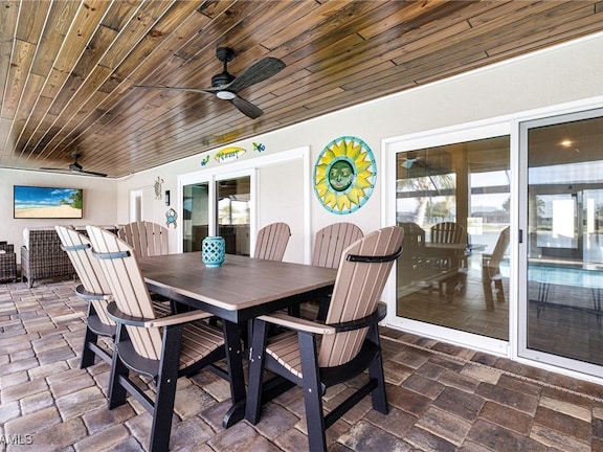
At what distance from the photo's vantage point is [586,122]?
236 centimetres

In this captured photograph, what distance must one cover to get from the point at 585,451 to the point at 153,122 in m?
4.72

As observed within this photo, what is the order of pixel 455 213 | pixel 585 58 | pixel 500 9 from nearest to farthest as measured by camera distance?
pixel 500 9, pixel 585 58, pixel 455 213

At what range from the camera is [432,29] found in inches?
82.1

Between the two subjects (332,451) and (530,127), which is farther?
(530,127)

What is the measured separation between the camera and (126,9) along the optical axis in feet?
5.93

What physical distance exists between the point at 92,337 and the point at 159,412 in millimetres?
1322

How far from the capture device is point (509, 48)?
7.83 feet

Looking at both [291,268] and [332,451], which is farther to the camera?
[291,268]

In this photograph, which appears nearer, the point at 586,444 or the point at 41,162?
the point at 586,444

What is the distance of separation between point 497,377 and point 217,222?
4670mm

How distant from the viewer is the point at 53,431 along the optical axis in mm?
1678

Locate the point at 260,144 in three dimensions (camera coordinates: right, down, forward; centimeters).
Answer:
(-63, -123, 471)

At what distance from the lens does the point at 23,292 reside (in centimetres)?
473

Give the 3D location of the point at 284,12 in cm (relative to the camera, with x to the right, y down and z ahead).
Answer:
(-11, -128, 187)

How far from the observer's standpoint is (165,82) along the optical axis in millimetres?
2739

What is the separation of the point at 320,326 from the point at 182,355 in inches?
31.3

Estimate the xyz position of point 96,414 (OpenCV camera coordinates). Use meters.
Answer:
(-1.22, 1.12, 1.83)

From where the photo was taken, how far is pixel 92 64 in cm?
241

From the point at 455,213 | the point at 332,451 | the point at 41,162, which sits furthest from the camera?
the point at 41,162

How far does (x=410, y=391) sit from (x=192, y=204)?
5.37 metres

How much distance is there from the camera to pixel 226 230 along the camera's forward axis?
5652 millimetres

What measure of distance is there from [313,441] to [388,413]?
635 mm
